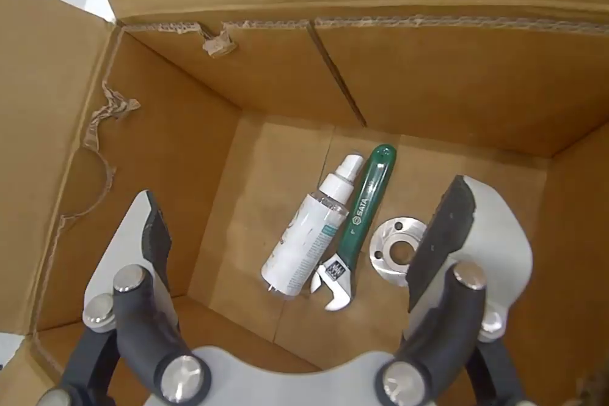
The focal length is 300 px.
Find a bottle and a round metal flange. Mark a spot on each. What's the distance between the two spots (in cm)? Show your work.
Bottle: pixel (320, 215), depth ≈ 24.6 cm
Round metal flange: pixel (401, 228), depth ≈ 24.1 cm
Offset in the image plane ≈ 6.8 cm
Depth offset = 24.6 - 24.1 = 0.5 cm
Distance = √(offset in the image plane² + depth offset²) = √(6.8² + 0.5²) = 6.8 cm
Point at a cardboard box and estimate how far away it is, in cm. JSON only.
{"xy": [507, 29], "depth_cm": 11.0}
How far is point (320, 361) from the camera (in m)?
0.258
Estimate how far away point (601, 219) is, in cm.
12.8
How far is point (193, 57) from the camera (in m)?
0.234
